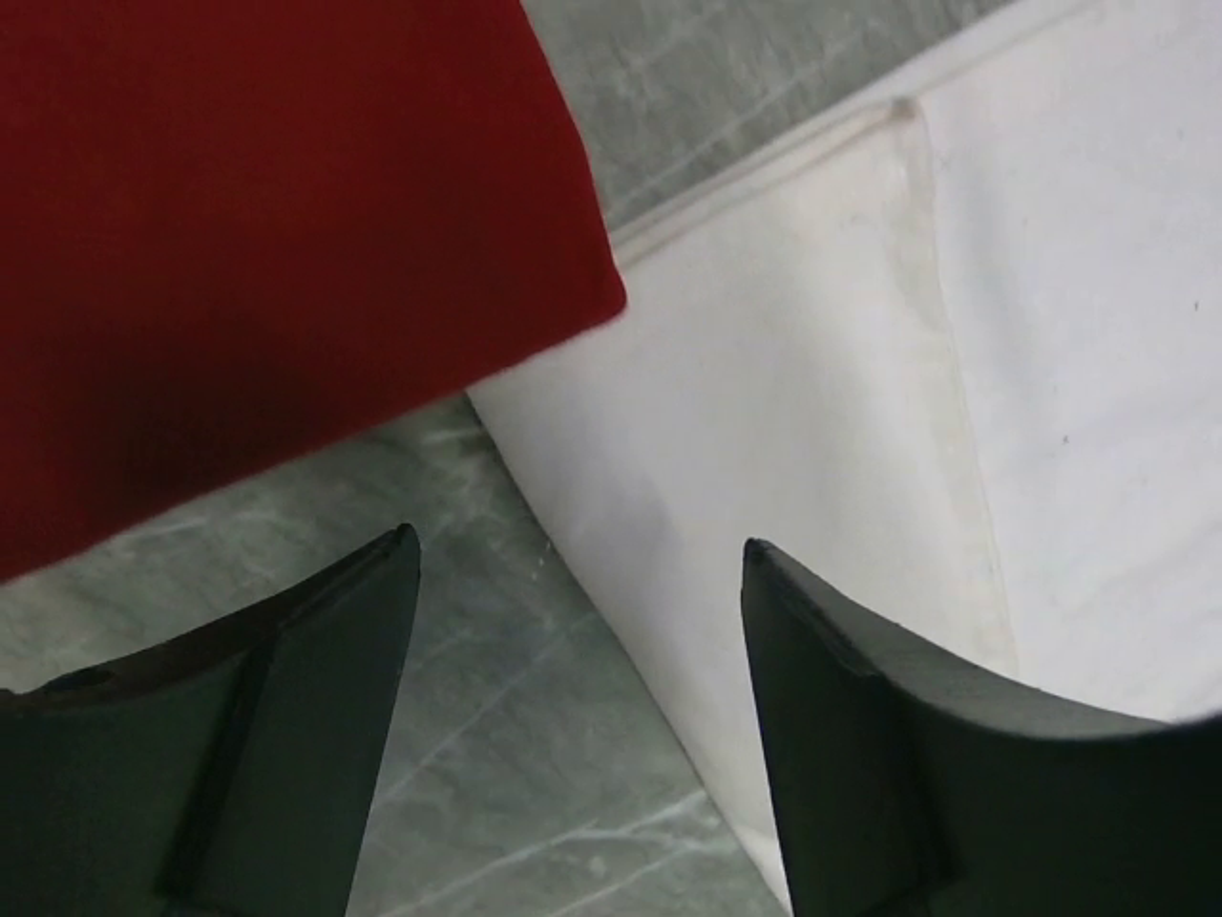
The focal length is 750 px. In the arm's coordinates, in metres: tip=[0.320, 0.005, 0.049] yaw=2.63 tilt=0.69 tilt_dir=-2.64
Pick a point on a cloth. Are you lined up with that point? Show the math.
Cloth: at (291, 220)
Where the gripper would land if lowered straight down: (523, 492)
Gap right in the picture ≈ -0.046 m
Gap up in the picture ≈ 0.062 m
Picture right, in the arm's axes = (cos(yaw), sin(yaw)) = (cos(2.63), sin(2.63)) = (-0.872, 0.490)
Picture up, in the arm's axes = (-sin(yaw), cos(yaw)) = (-0.490, -0.872)
Move = gap right × picture right + gap up × picture up = -0.046 × (-0.872, 0.490) + 0.062 × (-0.490, -0.872) = (0.010, -0.077) m
New position = tip + move = (0.320, 0.005) + (0.010, -0.077) = (0.330, -0.072) m
Length of the move = √(0.010² + (-0.077)²) = 0.078 m
Lined up (within 0.02 m)? 0.078 ≥ 0.02, so no
